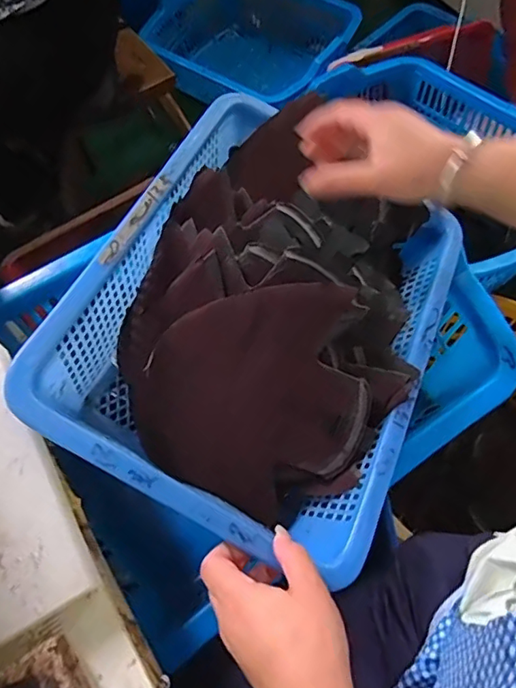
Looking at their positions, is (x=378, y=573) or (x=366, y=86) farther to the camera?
(x=366, y=86)

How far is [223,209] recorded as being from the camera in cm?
47.9

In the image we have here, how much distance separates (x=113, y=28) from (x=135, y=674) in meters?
1.01

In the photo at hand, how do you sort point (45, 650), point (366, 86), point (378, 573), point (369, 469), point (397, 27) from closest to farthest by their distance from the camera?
point (45, 650) < point (369, 469) < point (378, 573) < point (366, 86) < point (397, 27)

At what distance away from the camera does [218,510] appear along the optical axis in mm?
386

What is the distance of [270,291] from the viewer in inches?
17.24

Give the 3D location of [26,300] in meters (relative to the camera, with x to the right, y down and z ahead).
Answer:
(-0.254, -0.049, 0.571)

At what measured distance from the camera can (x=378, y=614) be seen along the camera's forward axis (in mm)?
457

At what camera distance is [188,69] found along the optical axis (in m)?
1.29

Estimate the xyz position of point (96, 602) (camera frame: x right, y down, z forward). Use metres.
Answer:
(-0.107, 0.171, 0.360)

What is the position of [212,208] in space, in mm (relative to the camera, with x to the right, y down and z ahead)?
(-42, -126, 480)

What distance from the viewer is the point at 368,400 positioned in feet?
1.47

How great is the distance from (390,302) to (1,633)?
1.339ft

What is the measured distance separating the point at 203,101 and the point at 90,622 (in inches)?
53.61

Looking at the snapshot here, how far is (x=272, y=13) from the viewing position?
57.62 inches

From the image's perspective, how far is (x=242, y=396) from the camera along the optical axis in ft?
1.49

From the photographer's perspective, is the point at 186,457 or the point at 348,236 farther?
the point at 348,236

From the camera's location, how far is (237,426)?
17.93 inches

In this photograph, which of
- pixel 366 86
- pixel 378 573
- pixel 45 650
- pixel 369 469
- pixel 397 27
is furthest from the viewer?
pixel 397 27

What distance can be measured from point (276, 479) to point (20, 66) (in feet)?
3.11

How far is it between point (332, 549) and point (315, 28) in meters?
1.48

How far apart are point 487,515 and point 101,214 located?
0.90 m

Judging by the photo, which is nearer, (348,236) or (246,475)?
(246,475)
